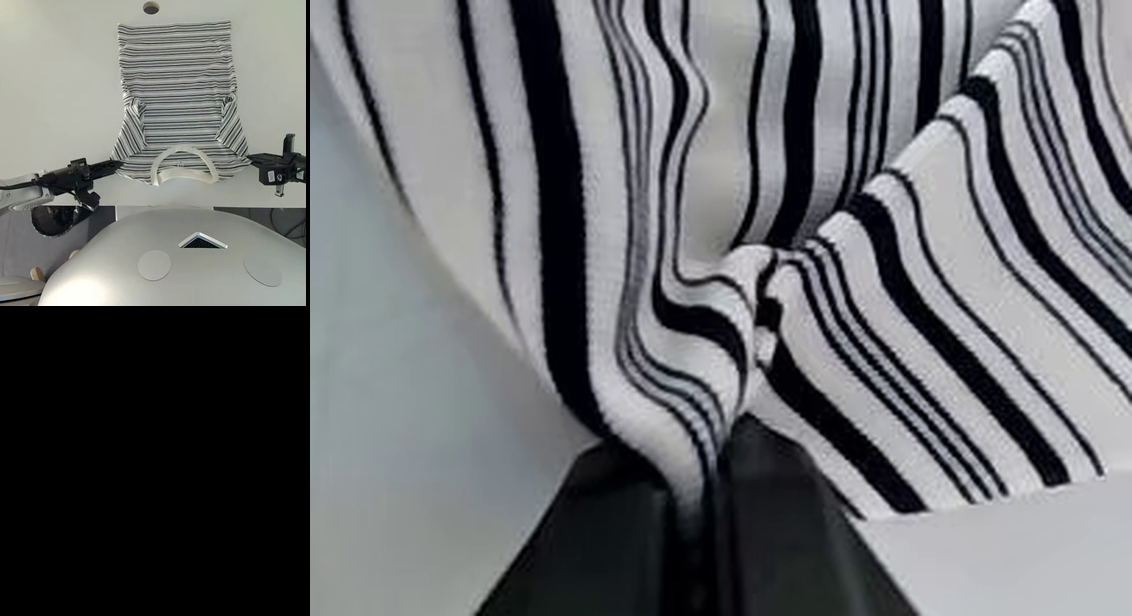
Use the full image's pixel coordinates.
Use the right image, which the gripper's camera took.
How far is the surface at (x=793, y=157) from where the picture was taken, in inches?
3.9 in, roughly.
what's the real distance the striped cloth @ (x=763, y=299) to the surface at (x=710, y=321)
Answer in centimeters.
I get 0.9 cm.
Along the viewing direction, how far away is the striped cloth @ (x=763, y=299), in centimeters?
Approximately 9.7 cm.
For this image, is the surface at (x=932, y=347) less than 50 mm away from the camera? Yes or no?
no
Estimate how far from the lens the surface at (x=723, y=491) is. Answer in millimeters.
Roughly 77 mm.
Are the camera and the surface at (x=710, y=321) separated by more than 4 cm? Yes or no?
yes
